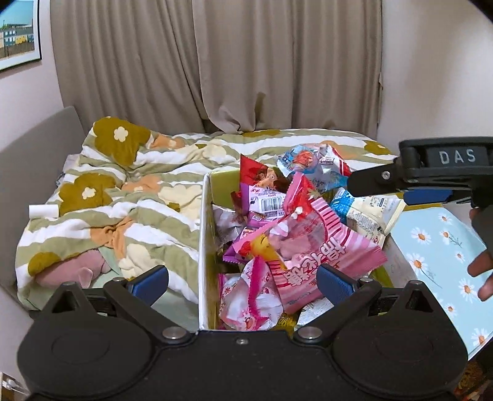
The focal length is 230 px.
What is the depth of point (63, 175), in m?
0.908
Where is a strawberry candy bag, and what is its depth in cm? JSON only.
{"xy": [310, 237], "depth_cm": 19.5}
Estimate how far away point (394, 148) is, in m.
1.258
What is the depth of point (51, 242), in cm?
52.5
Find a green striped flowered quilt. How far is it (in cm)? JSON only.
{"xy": [122, 179], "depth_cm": 95.7}
